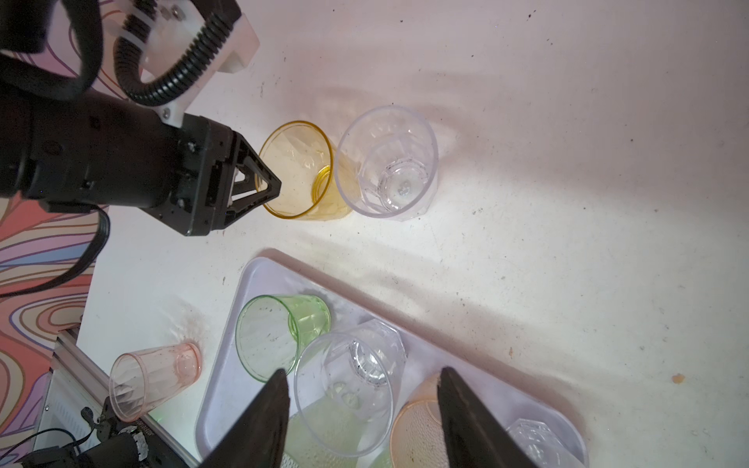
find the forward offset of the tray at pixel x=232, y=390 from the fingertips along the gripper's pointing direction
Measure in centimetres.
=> 15.9 centimetres
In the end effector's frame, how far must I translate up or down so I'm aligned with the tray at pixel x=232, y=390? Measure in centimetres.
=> 24.0 centimetres down
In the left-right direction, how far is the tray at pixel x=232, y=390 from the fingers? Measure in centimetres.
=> 17.2 centimetres to the left
